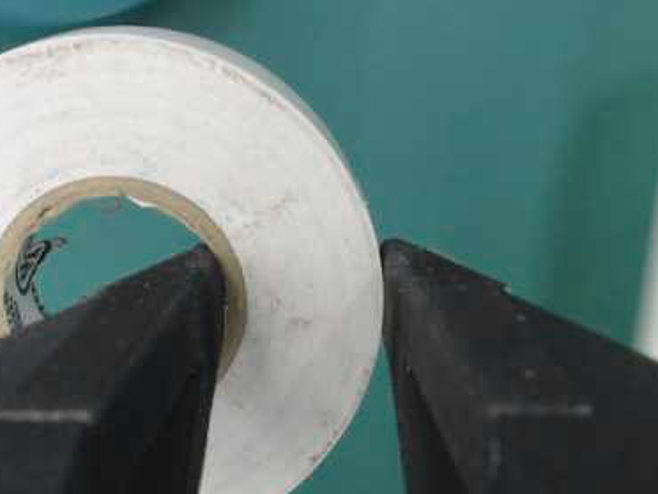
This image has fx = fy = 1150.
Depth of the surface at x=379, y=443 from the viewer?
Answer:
10.1 in
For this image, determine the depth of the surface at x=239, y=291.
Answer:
6.2 in
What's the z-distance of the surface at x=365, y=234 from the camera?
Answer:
6.1 in
